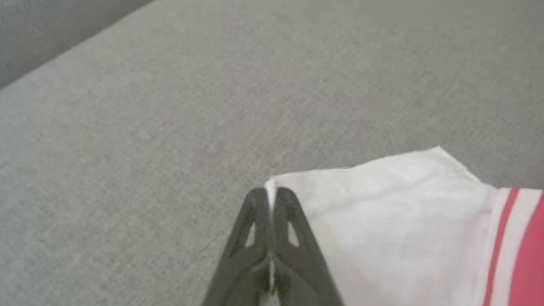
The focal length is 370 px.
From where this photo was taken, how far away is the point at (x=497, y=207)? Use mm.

174

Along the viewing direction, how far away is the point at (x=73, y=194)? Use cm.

17.2

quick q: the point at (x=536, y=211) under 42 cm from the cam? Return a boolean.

true

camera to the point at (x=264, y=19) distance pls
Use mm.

265

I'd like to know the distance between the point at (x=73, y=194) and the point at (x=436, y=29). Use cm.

26.2

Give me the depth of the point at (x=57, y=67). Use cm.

23.7

